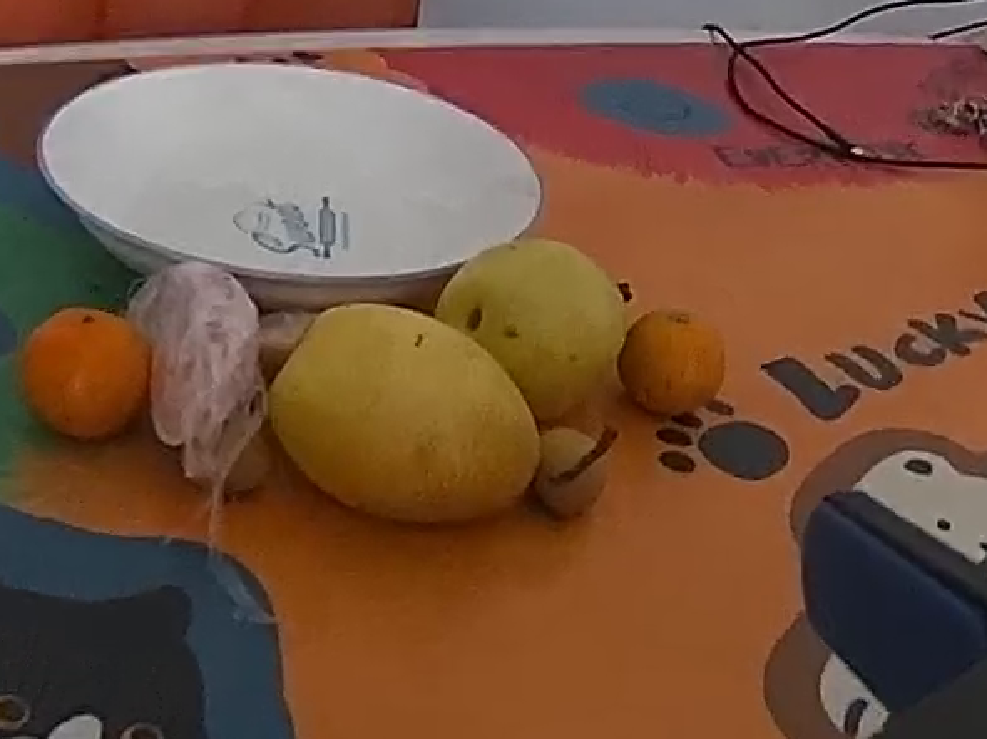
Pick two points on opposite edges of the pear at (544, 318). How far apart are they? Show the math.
Physical span ~ 6.5 cm
Edge pixels: (482, 254), (615, 391)
Span in pixels = sqrt((615 - 482)**2 + (391 - 254)**2) = 191 px
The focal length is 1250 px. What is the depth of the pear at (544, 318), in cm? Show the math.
Distance = focal length * physical span / span in pixels = 1250 * 6.5 / 191 = 42.5 cm
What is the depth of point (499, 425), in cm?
35.2
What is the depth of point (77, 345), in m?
0.369
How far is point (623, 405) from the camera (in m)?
0.440
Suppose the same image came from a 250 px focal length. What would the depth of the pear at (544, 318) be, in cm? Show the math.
Distance = focal length * physical span / span in pixels = 250 * 6.5 / 191 = 8.5 cm
